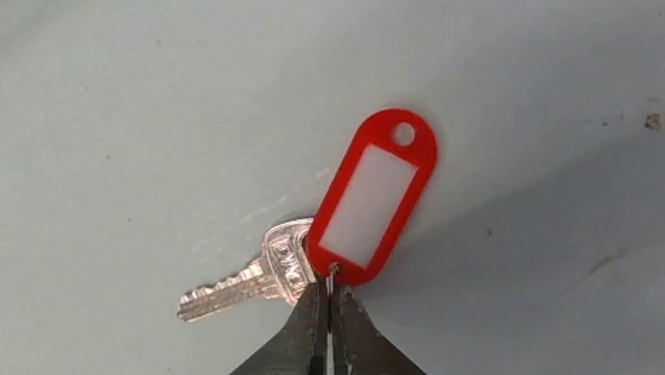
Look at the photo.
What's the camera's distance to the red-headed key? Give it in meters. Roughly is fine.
0.15m.
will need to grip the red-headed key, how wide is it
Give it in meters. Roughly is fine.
0.02m.
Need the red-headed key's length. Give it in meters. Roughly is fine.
0.04m.
